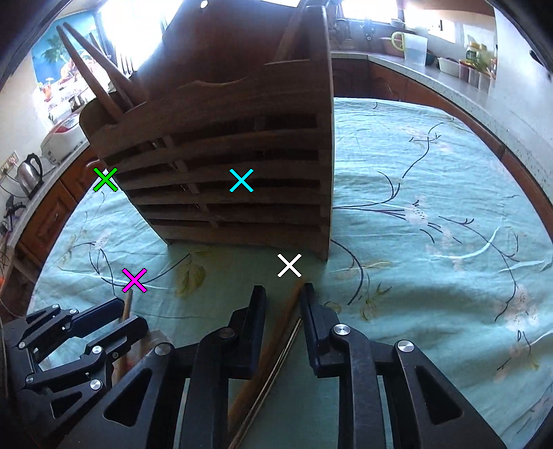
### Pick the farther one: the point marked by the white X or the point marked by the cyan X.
The point marked by the white X

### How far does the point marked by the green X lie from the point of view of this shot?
31.2 cm

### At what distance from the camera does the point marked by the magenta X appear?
15.1 cm

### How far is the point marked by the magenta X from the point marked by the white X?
13.4 cm

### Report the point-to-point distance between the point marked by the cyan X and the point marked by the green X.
41.0 cm

